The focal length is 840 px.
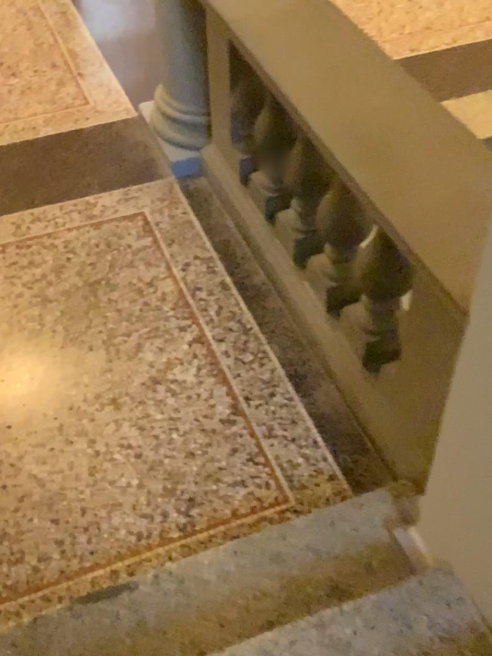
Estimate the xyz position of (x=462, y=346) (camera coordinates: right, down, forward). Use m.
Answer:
(0.40, 0.03, 1.57)

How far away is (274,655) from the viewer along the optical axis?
1.77 m

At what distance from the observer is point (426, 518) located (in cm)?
197

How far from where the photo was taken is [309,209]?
2.90 metres

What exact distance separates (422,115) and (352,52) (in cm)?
39

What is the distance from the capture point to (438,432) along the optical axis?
180cm

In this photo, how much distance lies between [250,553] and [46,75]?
10.2 ft

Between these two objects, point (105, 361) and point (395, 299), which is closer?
point (395, 299)

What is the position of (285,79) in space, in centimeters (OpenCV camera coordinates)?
(11, -71, 241)

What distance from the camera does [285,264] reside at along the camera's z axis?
3.03 metres

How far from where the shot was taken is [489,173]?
82.3 inches

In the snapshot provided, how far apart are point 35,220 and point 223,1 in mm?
1220

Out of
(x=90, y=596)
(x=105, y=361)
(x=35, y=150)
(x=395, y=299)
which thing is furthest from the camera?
(x=35, y=150)

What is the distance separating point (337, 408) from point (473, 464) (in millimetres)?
993

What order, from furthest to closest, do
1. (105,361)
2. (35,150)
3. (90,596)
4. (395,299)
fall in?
(35,150), (105,361), (395,299), (90,596)

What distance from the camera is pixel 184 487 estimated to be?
2494 millimetres

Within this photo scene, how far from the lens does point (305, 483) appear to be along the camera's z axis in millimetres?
2463

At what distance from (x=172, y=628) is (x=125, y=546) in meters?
0.41

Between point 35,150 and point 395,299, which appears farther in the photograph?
point 35,150

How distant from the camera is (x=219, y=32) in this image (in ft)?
10.2

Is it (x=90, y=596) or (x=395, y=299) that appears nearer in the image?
(x=90, y=596)

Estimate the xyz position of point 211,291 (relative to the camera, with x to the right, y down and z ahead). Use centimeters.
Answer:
(-13, -14, 311)

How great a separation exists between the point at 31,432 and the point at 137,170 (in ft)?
4.78
